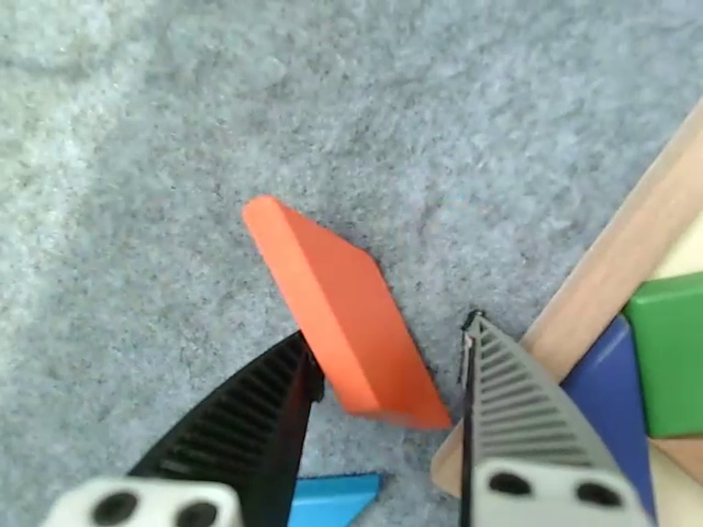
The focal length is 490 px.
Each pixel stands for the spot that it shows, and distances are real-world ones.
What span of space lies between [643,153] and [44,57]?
0.135 m

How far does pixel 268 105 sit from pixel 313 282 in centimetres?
4.4

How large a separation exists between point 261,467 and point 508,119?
0.275 ft

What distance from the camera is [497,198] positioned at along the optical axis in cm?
11.1

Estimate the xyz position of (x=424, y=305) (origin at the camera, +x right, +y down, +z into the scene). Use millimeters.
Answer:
(18, 10, 121)

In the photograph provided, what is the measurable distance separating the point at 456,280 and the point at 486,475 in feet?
0.170

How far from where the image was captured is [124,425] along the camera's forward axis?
0.145 metres

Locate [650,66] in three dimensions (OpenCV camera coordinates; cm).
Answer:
(6.0, -3.9, 9.9)

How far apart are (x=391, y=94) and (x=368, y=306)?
0.151 feet

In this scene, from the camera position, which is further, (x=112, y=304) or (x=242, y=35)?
(x=112, y=304)

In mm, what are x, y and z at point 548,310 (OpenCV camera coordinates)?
(45, 10, 113)

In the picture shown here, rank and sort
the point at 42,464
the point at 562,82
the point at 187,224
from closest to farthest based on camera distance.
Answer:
1. the point at 562,82
2. the point at 187,224
3. the point at 42,464

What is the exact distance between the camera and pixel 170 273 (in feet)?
0.417

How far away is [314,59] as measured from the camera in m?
0.107

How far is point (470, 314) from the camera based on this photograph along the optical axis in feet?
0.392

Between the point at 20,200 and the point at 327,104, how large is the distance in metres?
0.083

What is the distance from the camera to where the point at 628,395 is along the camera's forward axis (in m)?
0.111

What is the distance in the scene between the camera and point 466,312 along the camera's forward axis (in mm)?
120

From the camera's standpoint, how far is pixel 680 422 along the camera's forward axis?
4.34 inches

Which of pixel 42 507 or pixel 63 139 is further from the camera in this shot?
pixel 42 507

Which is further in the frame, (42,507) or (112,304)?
(42,507)

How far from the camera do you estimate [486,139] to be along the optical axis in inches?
4.22

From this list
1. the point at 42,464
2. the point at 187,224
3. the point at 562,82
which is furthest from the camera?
the point at 42,464
